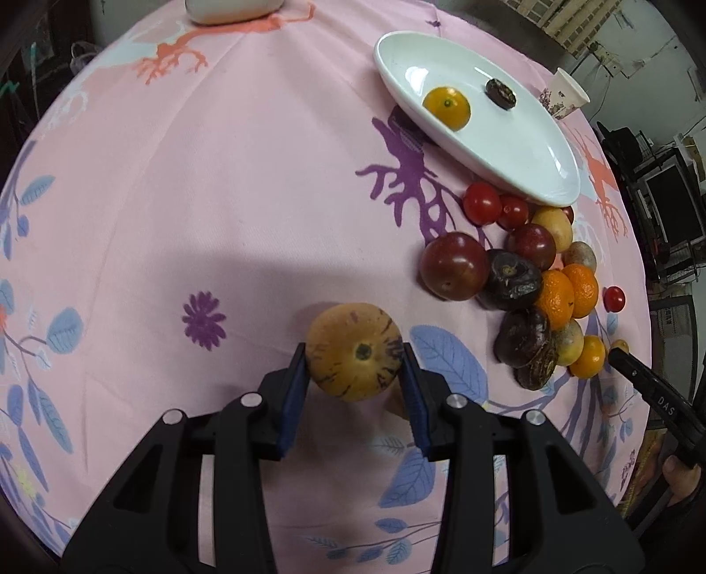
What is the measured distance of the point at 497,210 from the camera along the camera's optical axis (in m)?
0.17

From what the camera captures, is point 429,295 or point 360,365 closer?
point 360,365

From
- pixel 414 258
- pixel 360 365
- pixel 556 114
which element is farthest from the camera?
pixel 556 114

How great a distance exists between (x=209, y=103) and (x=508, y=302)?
255 mm

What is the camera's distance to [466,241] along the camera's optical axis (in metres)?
0.14

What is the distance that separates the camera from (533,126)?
252mm

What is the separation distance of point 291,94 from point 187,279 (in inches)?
6.28

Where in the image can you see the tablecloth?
(264, 186)

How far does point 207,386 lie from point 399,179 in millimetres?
168

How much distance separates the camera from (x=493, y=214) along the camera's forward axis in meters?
0.17

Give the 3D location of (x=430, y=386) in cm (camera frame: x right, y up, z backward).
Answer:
(2.7, -3.7, -8.7)

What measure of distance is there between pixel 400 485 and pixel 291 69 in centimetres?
32.4

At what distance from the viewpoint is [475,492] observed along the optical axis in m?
0.04

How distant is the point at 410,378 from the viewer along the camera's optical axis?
9.4cm

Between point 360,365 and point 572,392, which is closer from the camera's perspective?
point 360,365

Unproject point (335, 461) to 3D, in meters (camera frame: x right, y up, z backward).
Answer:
(-0.010, -0.096, -0.121)

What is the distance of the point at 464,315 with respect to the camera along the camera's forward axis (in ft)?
0.54

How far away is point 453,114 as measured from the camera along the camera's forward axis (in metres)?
0.16
